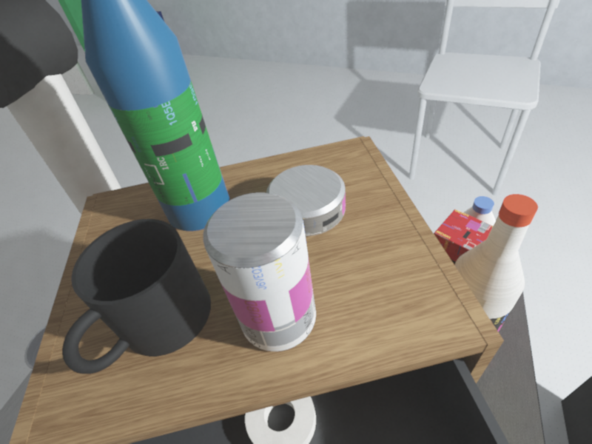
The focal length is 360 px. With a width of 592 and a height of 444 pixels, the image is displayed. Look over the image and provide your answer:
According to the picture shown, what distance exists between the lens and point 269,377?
0.938 feet

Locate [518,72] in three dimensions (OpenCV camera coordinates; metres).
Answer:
(0.923, -0.619, 1.506)

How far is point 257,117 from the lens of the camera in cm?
241.1

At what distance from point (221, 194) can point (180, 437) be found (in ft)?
0.858

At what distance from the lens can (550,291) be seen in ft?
4.295

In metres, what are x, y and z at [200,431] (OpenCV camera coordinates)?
(-0.101, 0.221, 0.383)

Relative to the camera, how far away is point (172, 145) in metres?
0.332

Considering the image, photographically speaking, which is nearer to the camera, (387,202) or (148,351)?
(148,351)

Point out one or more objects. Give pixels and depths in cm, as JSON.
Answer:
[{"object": "can", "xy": [263, 268], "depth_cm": 21.7}, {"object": "mug", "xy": [145, 312], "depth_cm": 26.5}]

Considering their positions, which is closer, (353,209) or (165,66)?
(165,66)

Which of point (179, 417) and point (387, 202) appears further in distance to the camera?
point (387, 202)

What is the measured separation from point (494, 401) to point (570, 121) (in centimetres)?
209.2

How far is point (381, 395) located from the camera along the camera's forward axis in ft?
1.272

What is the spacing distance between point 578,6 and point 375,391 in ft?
8.315

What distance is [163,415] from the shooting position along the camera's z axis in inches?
10.83

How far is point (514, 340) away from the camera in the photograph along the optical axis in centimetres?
56.0

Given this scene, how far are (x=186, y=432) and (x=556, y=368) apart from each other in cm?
121.0

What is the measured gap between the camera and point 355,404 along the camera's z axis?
1.261 ft
